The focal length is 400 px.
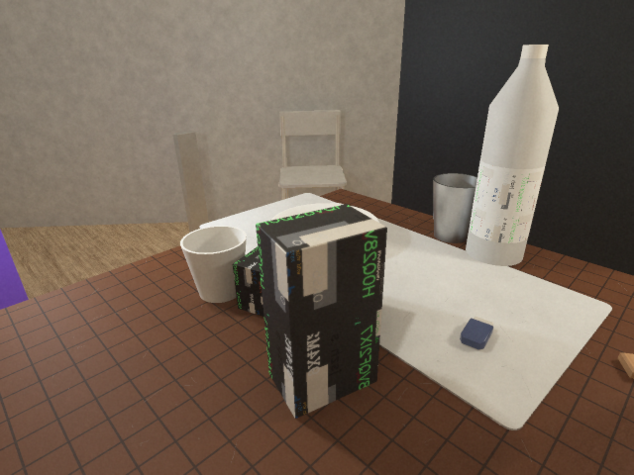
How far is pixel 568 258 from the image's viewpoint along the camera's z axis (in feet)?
2.107

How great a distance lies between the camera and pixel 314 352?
1.158ft

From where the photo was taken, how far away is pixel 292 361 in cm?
34.4

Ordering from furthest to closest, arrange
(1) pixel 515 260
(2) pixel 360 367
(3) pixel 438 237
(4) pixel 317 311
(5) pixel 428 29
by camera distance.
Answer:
(5) pixel 428 29 > (3) pixel 438 237 > (1) pixel 515 260 > (2) pixel 360 367 > (4) pixel 317 311

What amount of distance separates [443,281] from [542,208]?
0.449 metres

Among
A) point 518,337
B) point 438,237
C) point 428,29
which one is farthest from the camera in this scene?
point 428,29

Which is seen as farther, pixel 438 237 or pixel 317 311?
pixel 438 237

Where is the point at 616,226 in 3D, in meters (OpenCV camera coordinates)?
(0.595, -0.023, 0.789)

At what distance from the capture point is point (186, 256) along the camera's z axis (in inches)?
20.38

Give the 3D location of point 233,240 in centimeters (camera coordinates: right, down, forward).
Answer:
(-12.1, 0.5, 57.7)

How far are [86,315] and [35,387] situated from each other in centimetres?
12.4

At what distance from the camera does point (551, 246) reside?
0.891 metres

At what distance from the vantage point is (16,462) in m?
0.340

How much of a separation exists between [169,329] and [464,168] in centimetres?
78.1

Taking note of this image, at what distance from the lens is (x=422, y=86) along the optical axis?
3.242ft

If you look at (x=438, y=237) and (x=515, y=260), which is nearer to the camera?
(x=515, y=260)

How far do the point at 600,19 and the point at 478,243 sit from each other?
1.564ft

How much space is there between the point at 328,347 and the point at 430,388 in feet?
0.419

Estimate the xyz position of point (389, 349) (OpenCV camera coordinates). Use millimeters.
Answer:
(83, 129, 455)

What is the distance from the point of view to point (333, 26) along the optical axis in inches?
103.08

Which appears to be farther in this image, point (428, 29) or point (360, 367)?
point (428, 29)

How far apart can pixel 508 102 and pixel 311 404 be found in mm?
457

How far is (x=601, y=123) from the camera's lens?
2.471 ft
